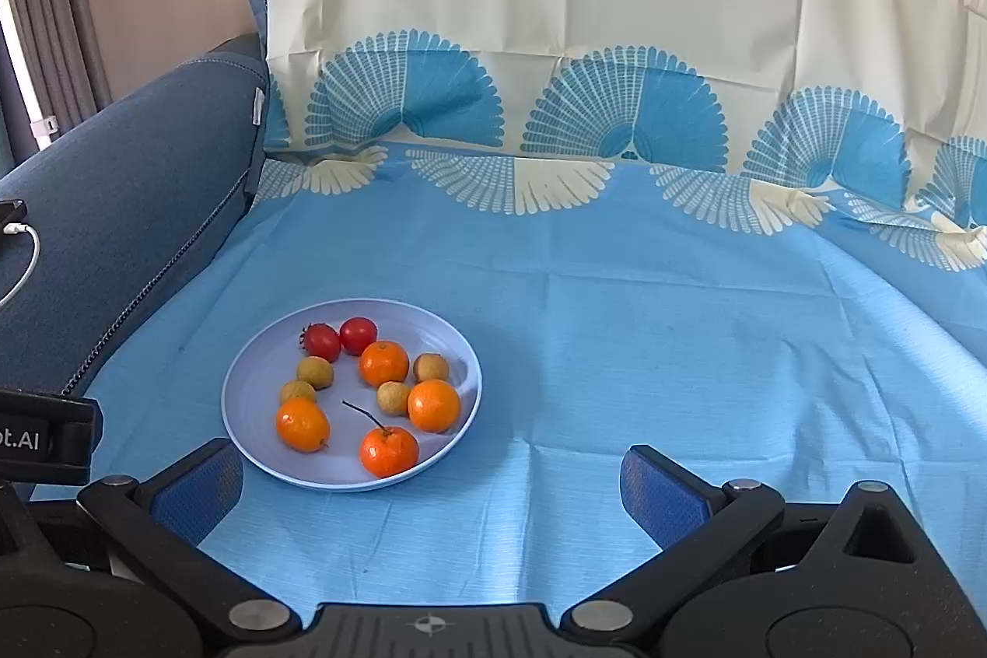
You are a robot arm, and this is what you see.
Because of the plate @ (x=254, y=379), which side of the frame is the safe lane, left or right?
Right.
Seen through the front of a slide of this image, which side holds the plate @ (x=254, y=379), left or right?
Left.
